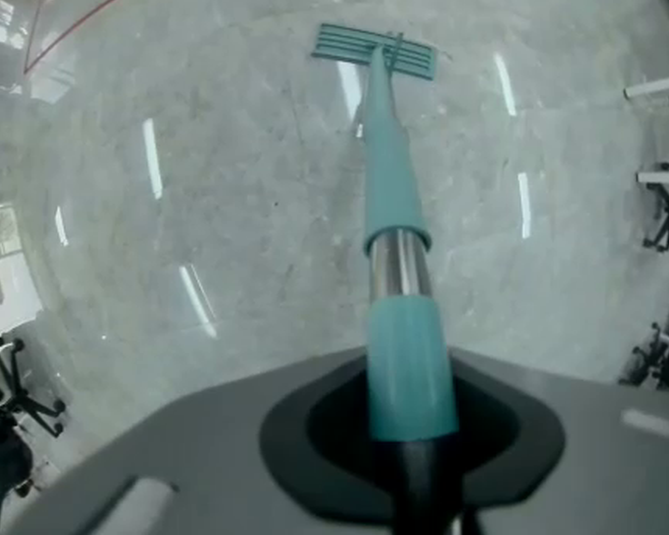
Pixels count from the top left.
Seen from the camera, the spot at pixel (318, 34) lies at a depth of 17 in.
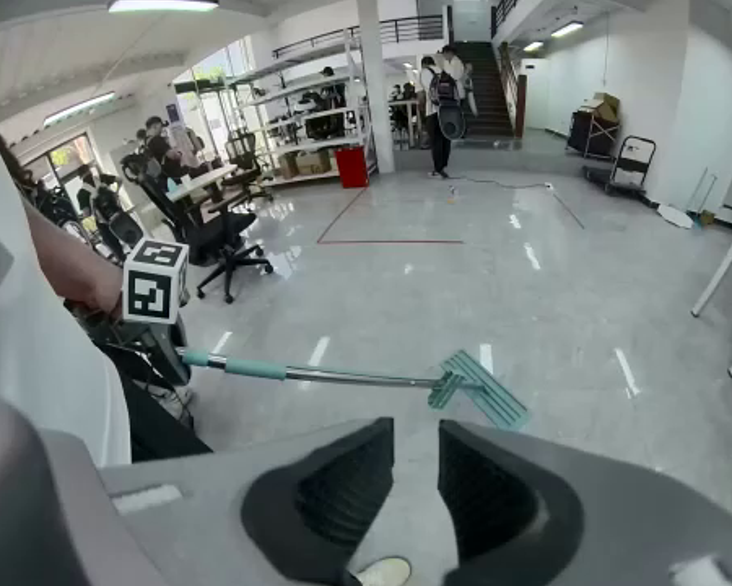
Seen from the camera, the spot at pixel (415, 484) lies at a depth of 26 in.
